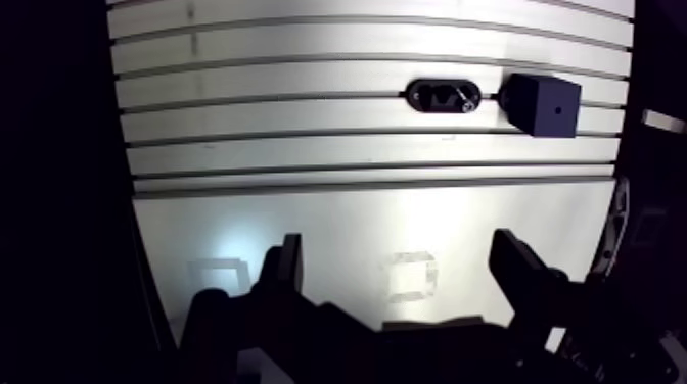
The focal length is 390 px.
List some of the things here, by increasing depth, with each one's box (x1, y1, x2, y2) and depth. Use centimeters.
1. dark purple box: [499, 74, 582, 138]; 43.8 cm
2. black oval bracket: [405, 79, 482, 113]; 48.4 cm

